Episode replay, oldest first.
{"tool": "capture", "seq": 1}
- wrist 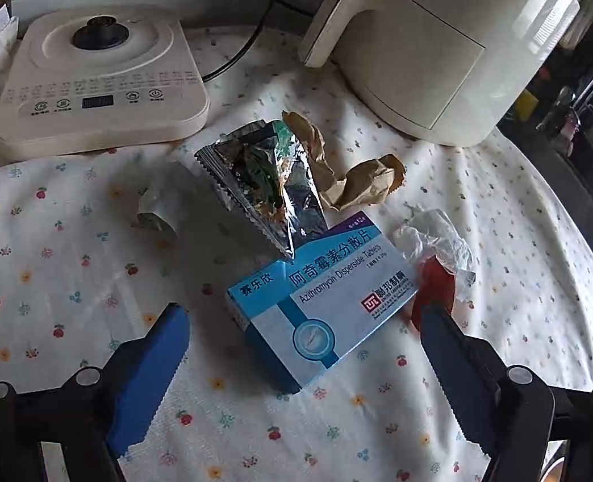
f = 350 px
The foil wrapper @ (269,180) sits 180 mm from the camera.
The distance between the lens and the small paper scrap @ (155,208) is 185 mm.
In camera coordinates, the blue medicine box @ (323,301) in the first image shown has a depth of 185 mm.
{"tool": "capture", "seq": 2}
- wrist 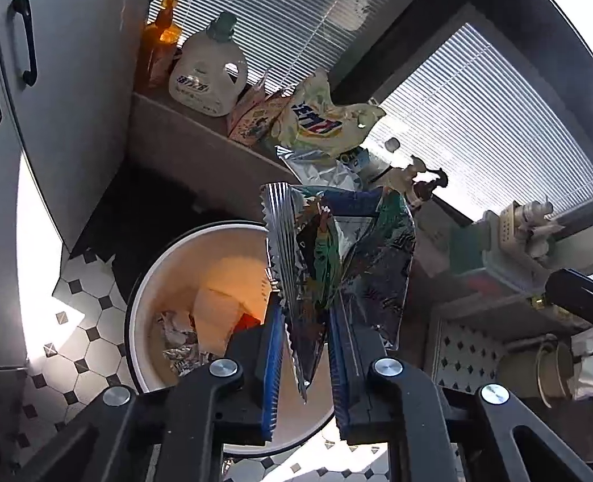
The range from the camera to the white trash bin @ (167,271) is 340 mm.
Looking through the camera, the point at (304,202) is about 122 mm away.
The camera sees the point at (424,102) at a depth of 699 mm.
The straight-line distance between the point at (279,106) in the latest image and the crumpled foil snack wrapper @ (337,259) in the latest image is 672 mm.
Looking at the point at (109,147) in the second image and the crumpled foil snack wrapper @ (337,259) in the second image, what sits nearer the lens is the crumpled foil snack wrapper @ (337,259) in the second image.
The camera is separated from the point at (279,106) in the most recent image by 712 mm.
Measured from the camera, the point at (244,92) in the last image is 748 mm away.
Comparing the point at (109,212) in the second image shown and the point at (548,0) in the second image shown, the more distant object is the point at (109,212) in the second image shown.
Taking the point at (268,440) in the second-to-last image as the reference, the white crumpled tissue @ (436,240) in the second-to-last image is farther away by 89 mm.
